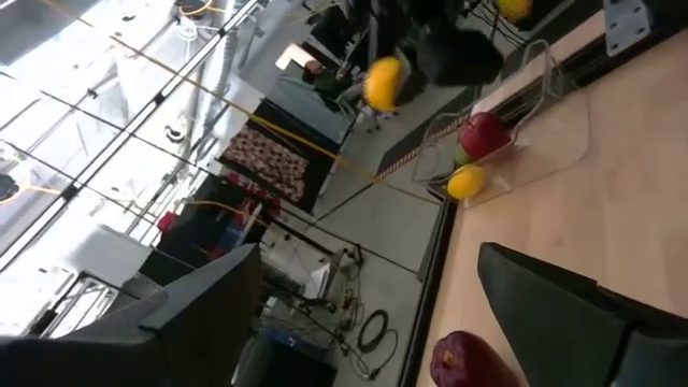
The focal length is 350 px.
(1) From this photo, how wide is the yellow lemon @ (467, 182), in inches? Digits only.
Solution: 2.3
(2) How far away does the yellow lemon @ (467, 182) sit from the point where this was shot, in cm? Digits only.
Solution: 57.5
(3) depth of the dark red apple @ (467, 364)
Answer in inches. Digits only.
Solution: 13.2
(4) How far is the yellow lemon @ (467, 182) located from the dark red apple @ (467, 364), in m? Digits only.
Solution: 0.315
